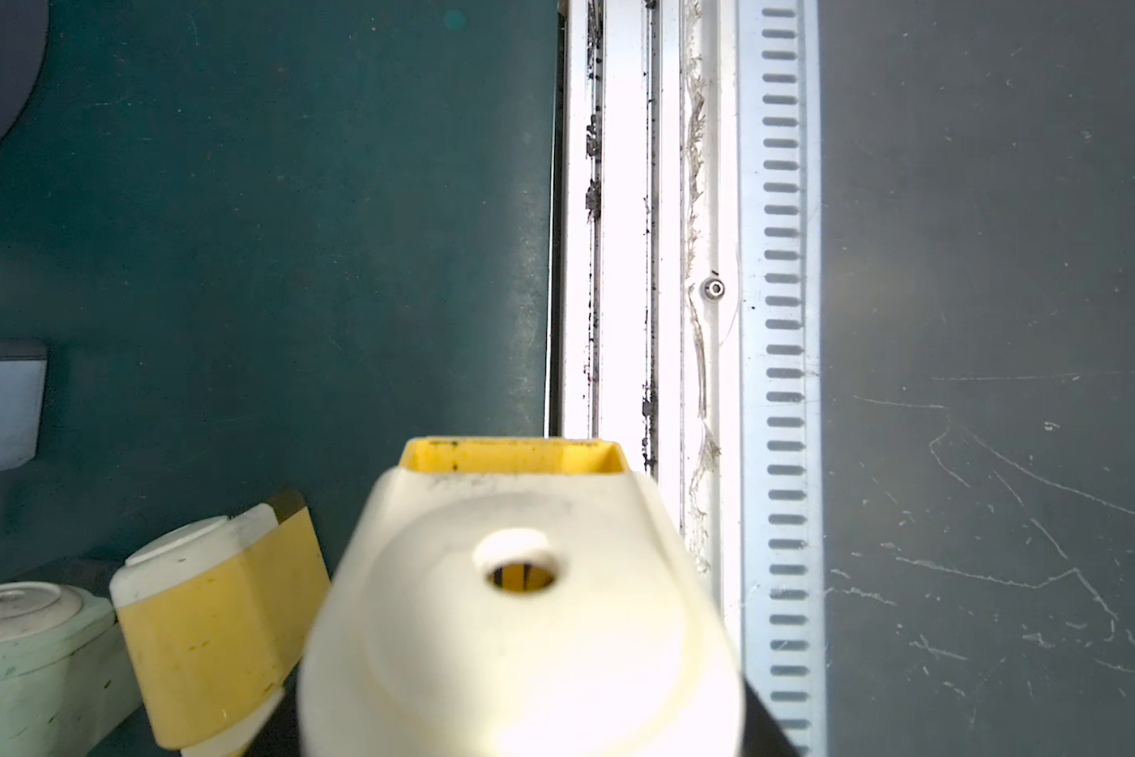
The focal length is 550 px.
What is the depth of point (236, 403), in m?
0.274
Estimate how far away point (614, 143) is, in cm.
28.3
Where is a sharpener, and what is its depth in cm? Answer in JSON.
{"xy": [521, 652], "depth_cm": 5.7}
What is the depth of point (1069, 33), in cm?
28.1
